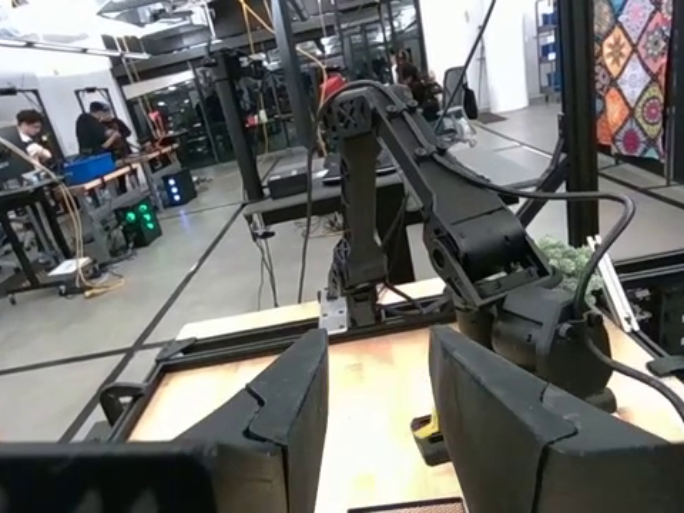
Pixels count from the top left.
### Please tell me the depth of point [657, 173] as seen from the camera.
About 358.7 centimetres

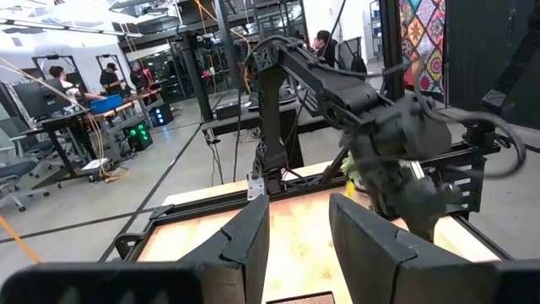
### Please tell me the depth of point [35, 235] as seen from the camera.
About 275.0 centimetres

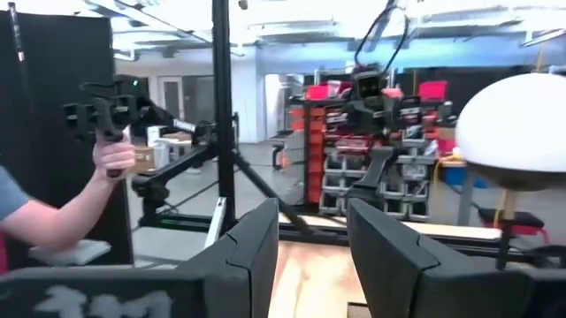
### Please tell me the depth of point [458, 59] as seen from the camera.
About 451.2 centimetres

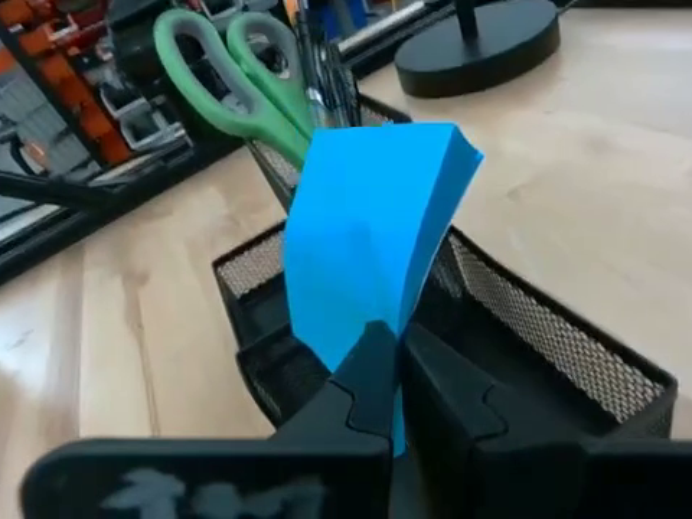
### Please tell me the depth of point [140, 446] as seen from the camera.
About 3.4 centimetres

